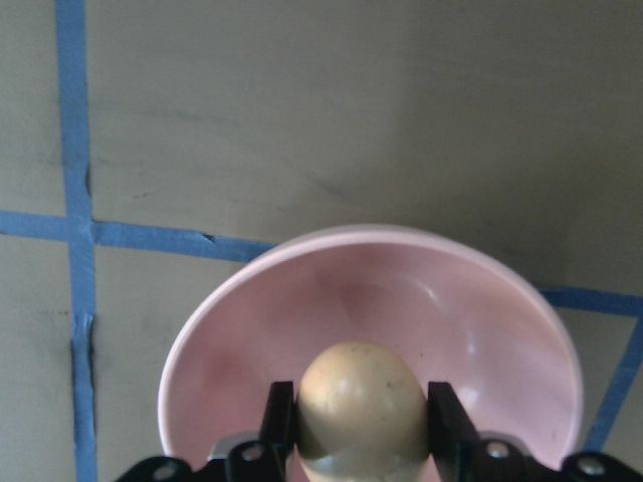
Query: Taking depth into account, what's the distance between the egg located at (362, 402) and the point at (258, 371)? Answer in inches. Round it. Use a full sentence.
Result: The real-world distance between the egg located at (362, 402) and the point at (258, 371) is approximately 2 inches.
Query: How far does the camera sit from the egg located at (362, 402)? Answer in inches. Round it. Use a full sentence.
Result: The distance from the camera to the egg located at (362, 402) is 5 inches.
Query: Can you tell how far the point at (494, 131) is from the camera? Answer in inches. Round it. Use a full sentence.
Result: The image puts the point at (494, 131) at a depth of 6 inches.
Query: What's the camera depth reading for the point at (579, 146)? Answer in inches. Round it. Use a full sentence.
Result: The camera is separated from the point at (579, 146) by 6 inches.
